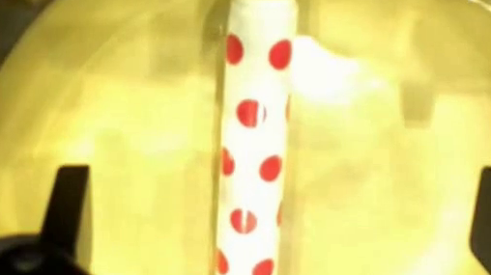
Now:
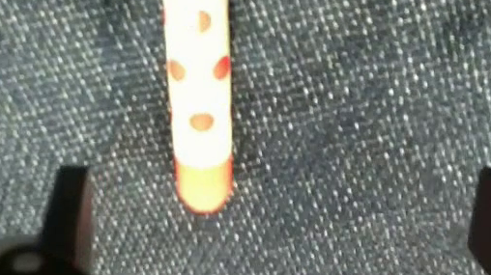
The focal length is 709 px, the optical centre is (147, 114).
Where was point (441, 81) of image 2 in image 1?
out of view
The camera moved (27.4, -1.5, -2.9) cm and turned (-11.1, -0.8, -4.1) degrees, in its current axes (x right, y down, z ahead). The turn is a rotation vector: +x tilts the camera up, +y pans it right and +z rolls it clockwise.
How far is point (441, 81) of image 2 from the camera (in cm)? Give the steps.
Same point in image 1: out of view, so can't triangulate
Estimated depth ≈ 20.6 cm
